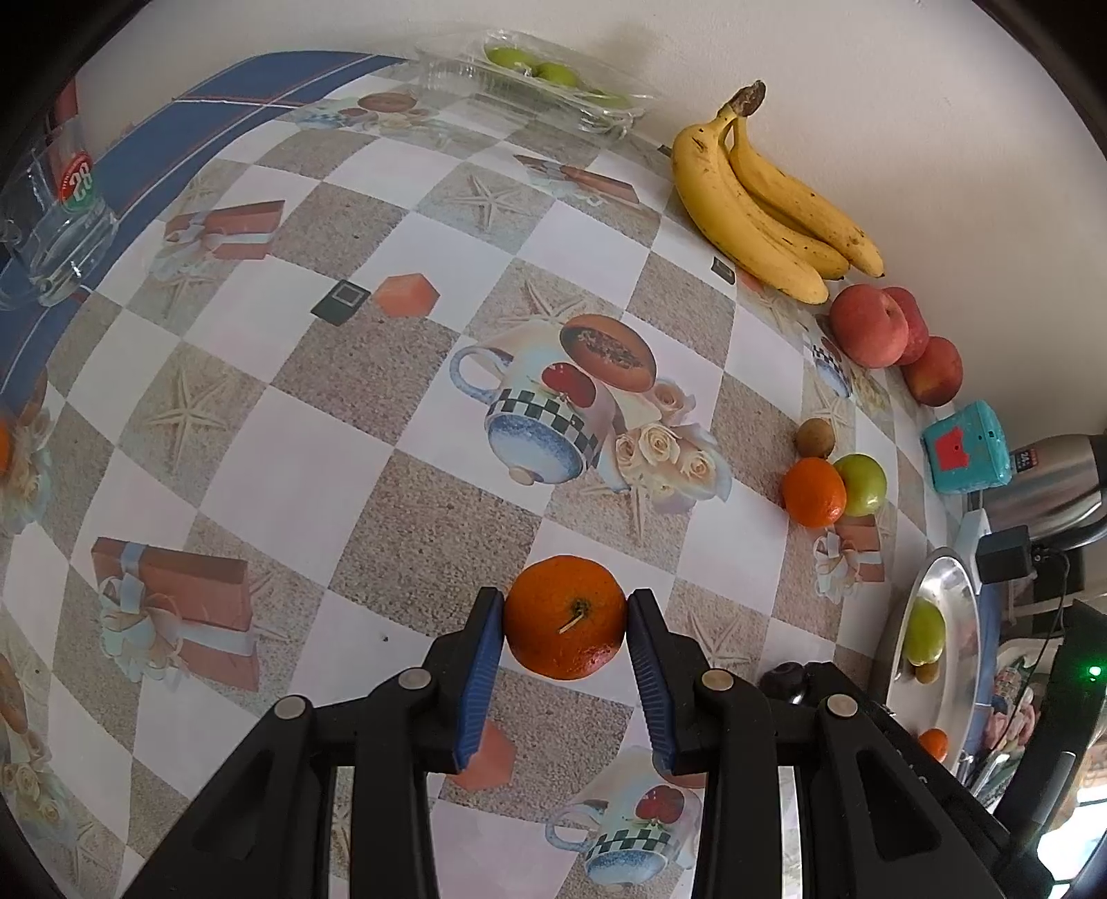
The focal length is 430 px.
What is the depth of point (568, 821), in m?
0.136
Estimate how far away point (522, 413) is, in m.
0.179
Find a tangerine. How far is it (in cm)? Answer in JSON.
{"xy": [566, 606], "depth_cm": 10.9}
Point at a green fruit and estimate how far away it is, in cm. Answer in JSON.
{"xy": [863, 476], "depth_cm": 20.3}
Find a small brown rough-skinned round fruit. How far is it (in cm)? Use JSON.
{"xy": [816, 432], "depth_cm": 21.4}
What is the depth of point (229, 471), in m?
0.132
